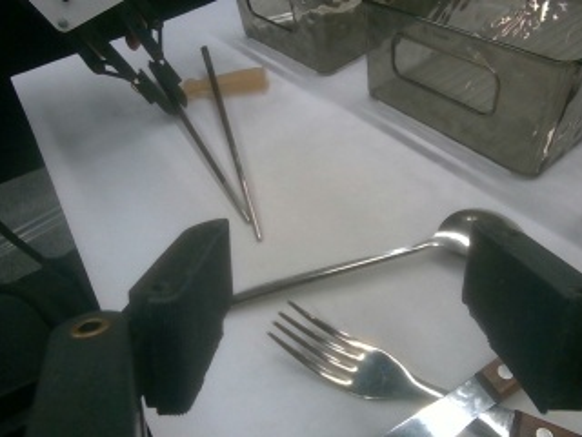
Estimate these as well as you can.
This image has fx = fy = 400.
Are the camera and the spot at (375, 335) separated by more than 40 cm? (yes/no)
no
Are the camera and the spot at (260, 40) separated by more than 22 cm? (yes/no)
yes
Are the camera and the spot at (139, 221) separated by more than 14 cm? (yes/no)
yes
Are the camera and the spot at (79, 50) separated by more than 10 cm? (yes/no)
yes
